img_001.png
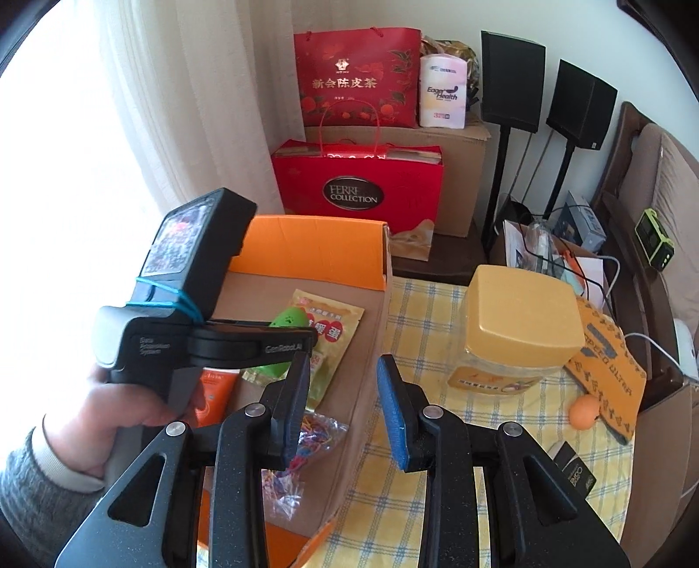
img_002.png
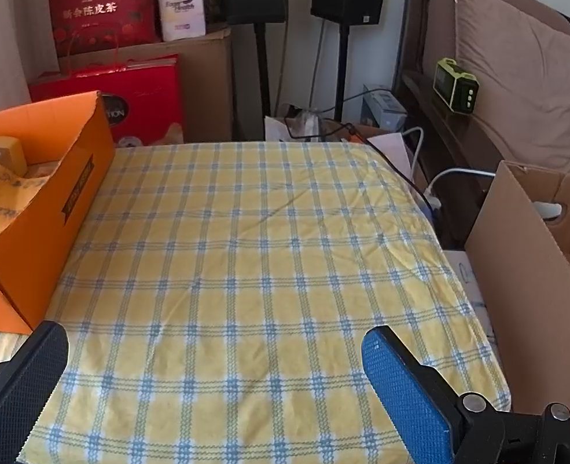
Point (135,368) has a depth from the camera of 22.6 centimetres.
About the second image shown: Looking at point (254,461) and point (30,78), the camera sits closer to point (254,461).
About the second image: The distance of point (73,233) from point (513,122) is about 96.1 centimetres.
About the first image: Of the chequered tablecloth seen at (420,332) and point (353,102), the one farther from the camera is point (353,102).
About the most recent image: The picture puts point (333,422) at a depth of 20.9 centimetres.
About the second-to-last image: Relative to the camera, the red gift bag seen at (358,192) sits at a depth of 48.0 centimetres.
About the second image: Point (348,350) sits 25.4 centimetres from the camera.
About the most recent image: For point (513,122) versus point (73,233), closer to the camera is point (73,233).
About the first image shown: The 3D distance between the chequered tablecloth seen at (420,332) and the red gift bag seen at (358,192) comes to 30.8 centimetres.
